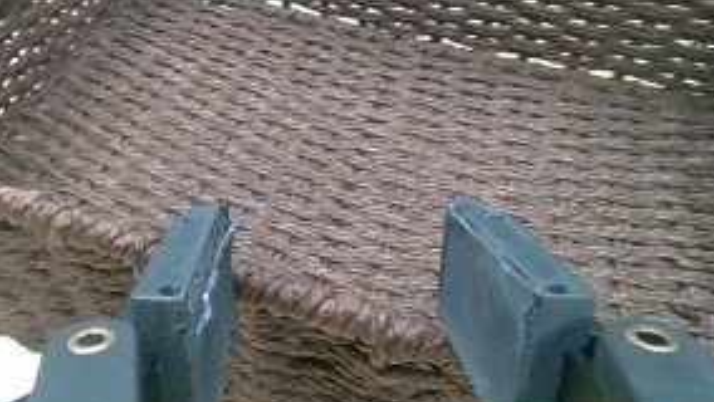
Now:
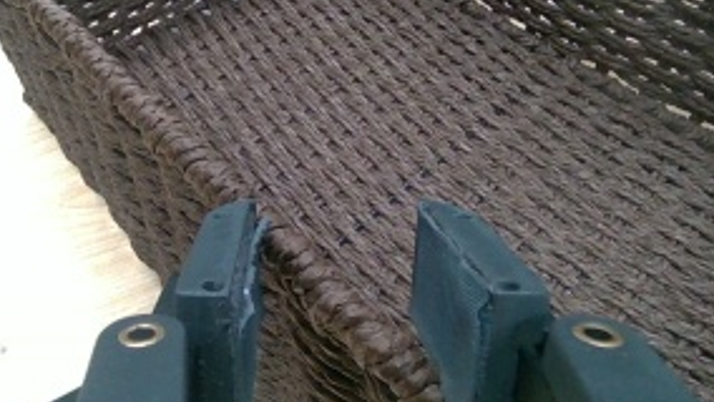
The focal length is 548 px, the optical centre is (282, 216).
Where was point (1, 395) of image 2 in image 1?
out of view
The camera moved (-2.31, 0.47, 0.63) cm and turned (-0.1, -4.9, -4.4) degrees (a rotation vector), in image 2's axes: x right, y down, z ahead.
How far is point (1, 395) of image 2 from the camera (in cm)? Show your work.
In image 1: out of view, so can't triangulate
Depth ~ 21.3 cm
